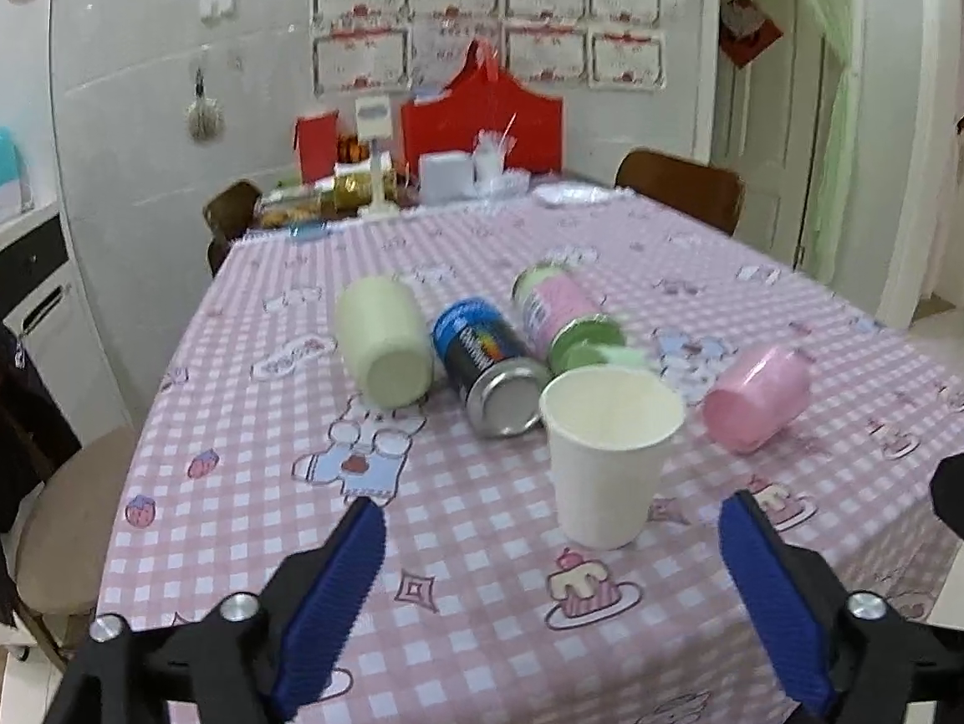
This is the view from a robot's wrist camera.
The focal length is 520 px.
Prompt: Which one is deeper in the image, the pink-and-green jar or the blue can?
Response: pink-and-green jar

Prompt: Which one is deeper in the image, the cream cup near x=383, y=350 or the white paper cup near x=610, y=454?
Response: cream cup

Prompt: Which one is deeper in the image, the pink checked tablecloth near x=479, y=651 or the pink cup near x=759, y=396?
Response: pink cup

